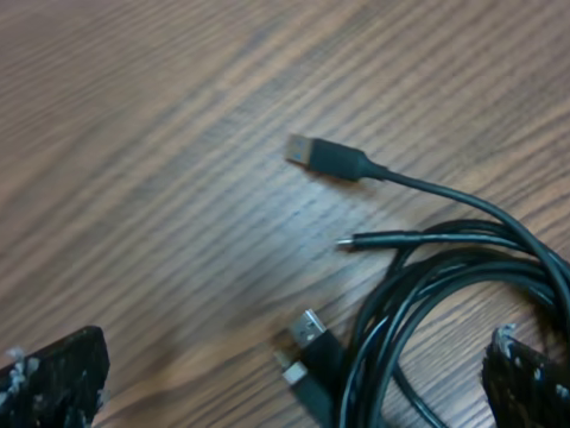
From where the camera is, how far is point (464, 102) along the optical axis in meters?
0.194

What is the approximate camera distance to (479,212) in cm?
18.3

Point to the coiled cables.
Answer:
[335, 159]

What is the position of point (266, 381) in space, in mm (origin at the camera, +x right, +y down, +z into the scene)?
(-8, 74, 172)

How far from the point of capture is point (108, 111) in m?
0.198

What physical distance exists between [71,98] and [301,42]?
4.77 inches

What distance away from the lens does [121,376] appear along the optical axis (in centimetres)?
17.5

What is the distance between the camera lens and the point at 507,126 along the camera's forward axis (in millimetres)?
191

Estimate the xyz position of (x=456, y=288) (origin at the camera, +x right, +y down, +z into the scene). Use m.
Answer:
(0.073, 0.031, 0.160)

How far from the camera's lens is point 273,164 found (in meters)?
0.191

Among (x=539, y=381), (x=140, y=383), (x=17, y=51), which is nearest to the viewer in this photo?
(x=539, y=381)

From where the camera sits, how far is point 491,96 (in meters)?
0.194

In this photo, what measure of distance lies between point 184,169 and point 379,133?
98mm

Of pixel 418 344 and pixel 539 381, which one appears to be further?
pixel 418 344

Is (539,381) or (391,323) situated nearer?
(539,381)

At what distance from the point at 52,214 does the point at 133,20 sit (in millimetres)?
109

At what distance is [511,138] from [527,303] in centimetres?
8.2

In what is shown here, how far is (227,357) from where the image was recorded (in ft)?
0.573
